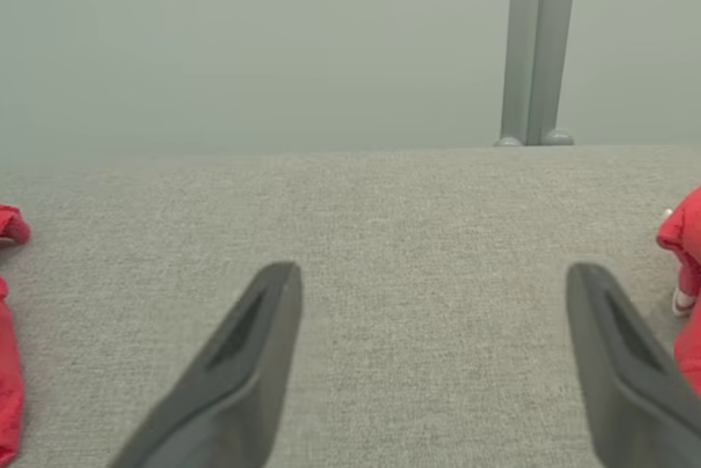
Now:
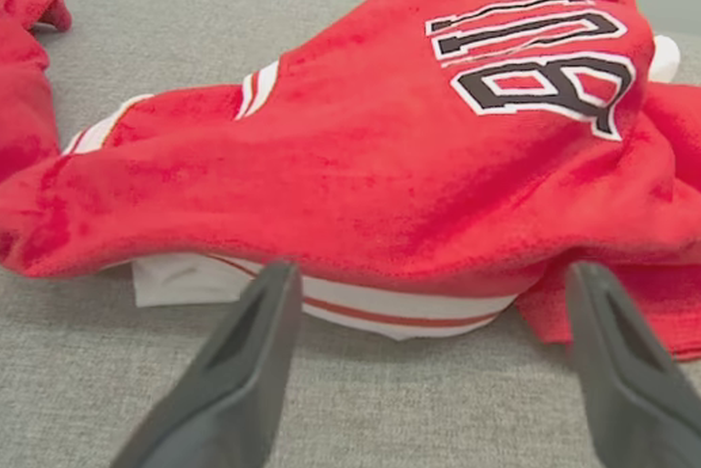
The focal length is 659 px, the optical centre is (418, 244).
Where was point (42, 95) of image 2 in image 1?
[2, 329]
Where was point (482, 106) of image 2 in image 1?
moved
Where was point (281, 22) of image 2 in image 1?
[236, 200]
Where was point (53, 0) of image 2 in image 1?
[10, 218]
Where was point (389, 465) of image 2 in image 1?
out of view
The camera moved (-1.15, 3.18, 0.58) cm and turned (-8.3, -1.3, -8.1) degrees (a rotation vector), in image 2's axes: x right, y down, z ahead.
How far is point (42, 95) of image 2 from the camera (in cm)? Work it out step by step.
Match in image 1: (2, 329)
Lens distortion: too large to triangulate
Depth by eye ~ 25.3 cm
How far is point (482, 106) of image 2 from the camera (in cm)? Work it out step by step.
Match in image 1: it moved, so can't triangulate
Depth by eye ~ 19.2 cm
